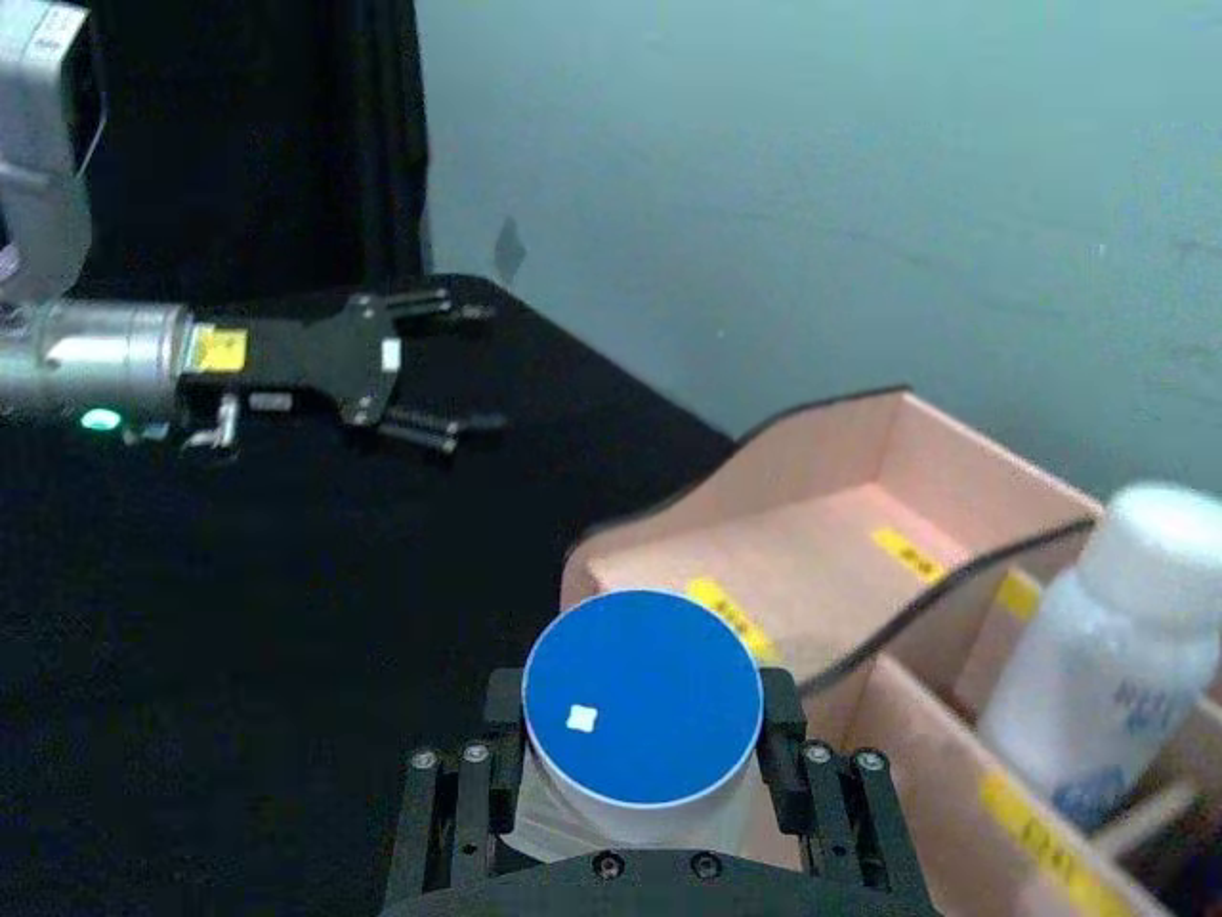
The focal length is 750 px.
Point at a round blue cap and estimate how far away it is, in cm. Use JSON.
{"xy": [642, 692], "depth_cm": 14.6}
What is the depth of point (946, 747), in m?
0.24
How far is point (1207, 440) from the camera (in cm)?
33.3
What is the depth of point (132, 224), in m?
0.82
